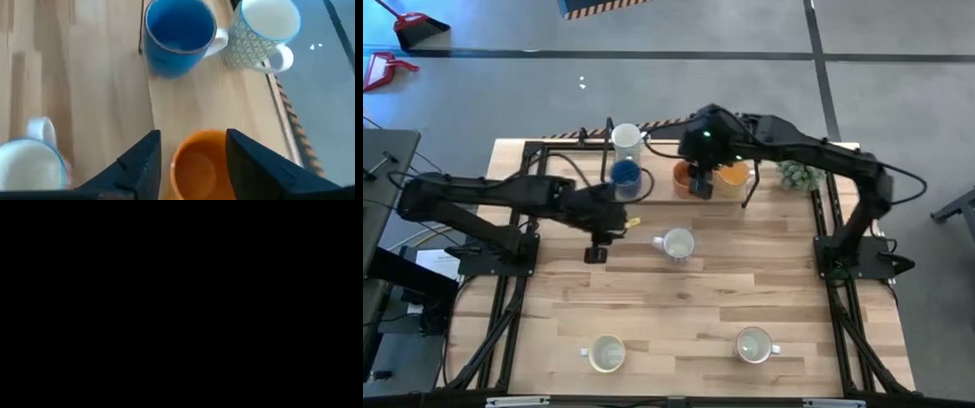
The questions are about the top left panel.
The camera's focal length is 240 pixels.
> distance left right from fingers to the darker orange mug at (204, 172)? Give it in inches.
right by 1.3
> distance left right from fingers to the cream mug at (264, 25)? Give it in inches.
right by 4.2
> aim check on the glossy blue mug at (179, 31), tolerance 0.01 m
No
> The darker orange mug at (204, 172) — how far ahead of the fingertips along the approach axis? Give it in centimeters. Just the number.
17.7
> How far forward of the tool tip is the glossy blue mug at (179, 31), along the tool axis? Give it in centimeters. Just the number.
24.7
